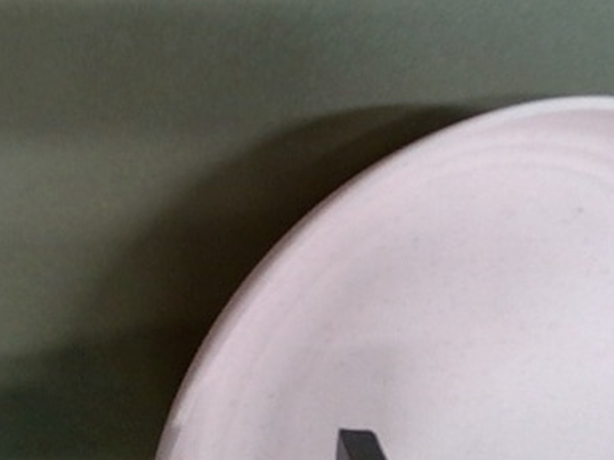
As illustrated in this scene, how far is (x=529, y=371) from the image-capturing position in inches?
8.54

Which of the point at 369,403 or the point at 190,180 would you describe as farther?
the point at 369,403

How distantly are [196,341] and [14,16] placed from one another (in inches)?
3.25

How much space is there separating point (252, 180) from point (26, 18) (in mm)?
60

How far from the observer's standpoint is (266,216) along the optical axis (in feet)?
0.585

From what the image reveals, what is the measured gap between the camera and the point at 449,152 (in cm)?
18.0

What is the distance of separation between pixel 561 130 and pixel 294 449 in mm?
100

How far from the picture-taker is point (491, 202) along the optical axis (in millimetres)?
196

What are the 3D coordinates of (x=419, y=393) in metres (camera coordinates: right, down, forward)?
(0.028, 0.041, 0.204)

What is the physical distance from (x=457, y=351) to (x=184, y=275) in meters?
0.076

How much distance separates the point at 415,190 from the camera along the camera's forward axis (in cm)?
18.6

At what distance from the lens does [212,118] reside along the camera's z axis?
166 millimetres

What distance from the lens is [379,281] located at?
0.623ft

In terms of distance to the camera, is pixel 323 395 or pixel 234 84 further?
pixel 323 395

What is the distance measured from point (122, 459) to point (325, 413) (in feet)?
0.165

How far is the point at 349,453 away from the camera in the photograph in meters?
0.146

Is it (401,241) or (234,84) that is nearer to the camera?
(234,84)

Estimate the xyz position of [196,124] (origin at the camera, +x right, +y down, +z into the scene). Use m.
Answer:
(-0.024, -0.023, 0.165)

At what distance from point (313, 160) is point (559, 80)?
2.66 inches

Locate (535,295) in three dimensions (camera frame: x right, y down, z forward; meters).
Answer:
(0.058, 0.017, 0.211)

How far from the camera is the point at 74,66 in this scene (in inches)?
5.95
